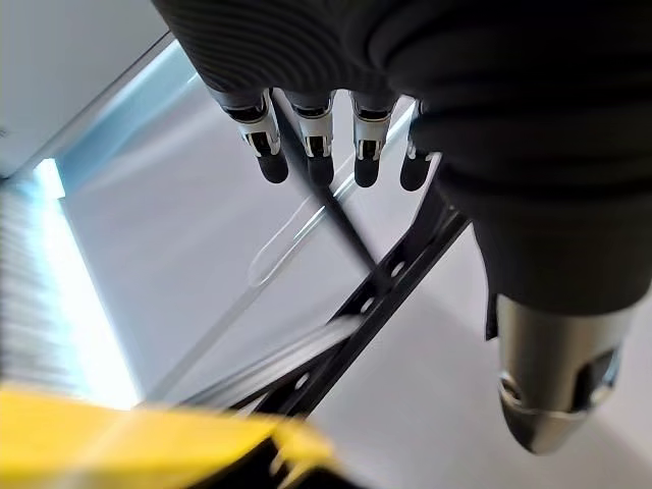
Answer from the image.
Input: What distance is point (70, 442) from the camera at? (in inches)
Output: 2.7 inches
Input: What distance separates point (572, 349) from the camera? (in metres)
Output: 0.078 metres
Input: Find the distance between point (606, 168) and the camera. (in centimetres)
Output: 5.1 centimetres
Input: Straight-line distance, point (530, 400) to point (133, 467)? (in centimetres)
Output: 11.0 centimetres
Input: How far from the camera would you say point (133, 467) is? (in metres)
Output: 0.074 metres
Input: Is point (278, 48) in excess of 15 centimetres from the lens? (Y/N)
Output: N
